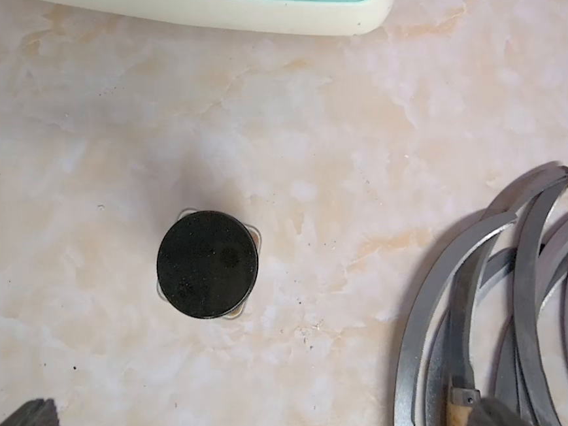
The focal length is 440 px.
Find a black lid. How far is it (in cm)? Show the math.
Location: (208, 266)
Edge pixels: (157, 261), (258, 268)
Apparent size = √((258 − 157)² + (268 − 261)²) = 101 px
True size ≈ 4.2 cm
Depth = focal length × true size ÷ apparent size = 440 × 4.2 ÷ 101 = 18.3 cm
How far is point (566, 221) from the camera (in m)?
0.303
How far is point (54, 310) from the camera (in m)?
0.269
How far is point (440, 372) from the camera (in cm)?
27.9
